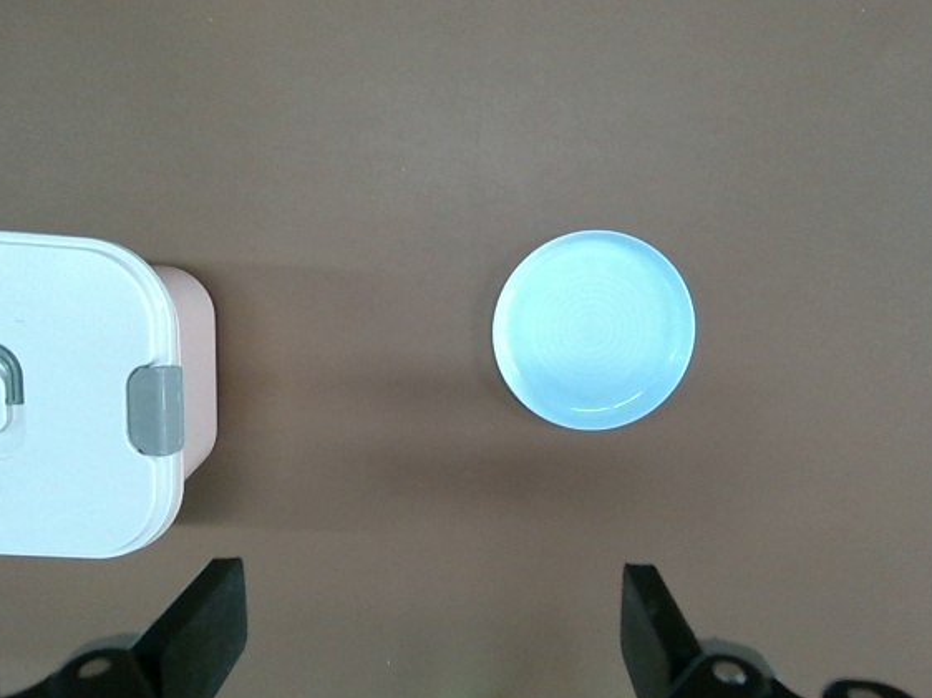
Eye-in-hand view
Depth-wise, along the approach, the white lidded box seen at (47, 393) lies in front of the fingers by 29.6 cm.
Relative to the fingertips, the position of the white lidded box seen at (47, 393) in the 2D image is higher.
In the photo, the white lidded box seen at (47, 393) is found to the left of the gripper.
